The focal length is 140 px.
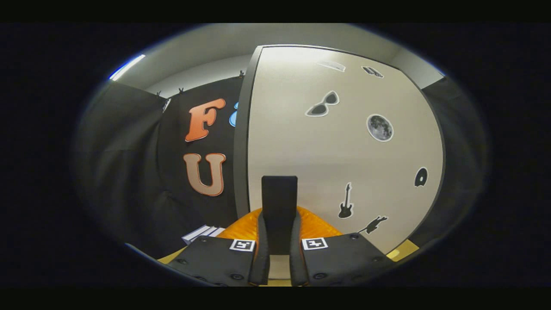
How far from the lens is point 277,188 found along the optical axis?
11.5 cm

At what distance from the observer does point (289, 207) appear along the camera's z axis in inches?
4.52

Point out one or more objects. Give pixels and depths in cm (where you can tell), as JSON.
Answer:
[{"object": "black cloth wall", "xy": [129, 172]}, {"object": "white cabinet door", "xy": [344, 163]}, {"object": "black upright block", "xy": [279, 202], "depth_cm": 11.5}]

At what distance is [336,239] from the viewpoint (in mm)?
70

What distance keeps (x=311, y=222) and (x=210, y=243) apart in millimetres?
78

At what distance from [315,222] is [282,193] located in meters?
0.040

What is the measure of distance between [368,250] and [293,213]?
0.244 ft

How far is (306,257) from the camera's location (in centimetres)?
5.6

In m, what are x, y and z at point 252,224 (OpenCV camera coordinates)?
(-0.021, 0.059, 0.102)

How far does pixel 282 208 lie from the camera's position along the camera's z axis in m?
0.115

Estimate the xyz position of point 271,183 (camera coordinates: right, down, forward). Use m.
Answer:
(-0.006, 0.022, 0.115)

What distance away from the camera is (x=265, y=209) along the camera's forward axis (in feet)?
0.376

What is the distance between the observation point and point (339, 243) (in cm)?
6.5

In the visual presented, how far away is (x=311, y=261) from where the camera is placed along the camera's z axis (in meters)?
0.052

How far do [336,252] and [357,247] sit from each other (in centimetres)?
1.4
